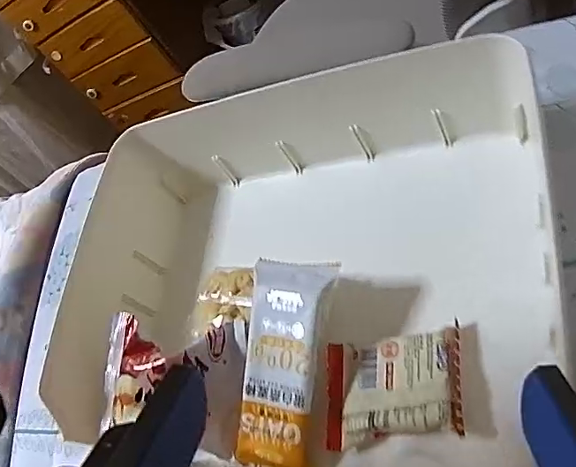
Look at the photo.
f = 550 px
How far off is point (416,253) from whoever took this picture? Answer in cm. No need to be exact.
34 centimeters
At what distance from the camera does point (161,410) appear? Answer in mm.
102 millimeters
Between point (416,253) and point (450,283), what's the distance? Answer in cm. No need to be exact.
3 centimeters
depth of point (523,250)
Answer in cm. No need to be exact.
30 centimeters
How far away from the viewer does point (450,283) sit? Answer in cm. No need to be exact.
32 centimeters
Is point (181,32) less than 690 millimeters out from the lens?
Nope
